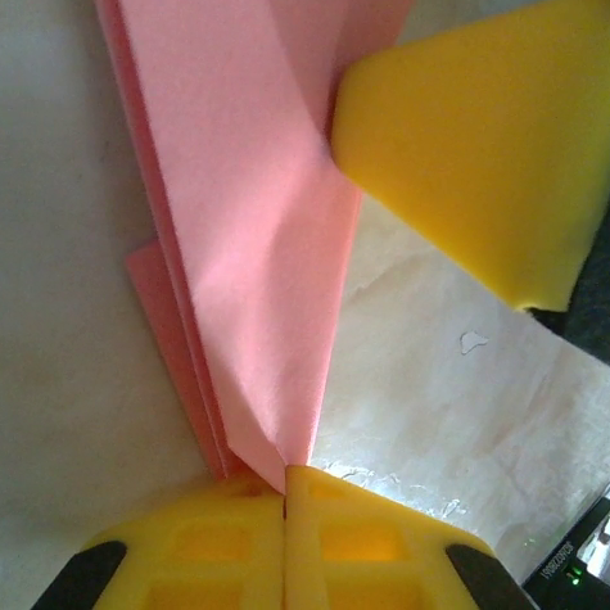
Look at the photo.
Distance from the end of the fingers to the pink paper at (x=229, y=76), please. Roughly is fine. 7 centimetres in a straight line.
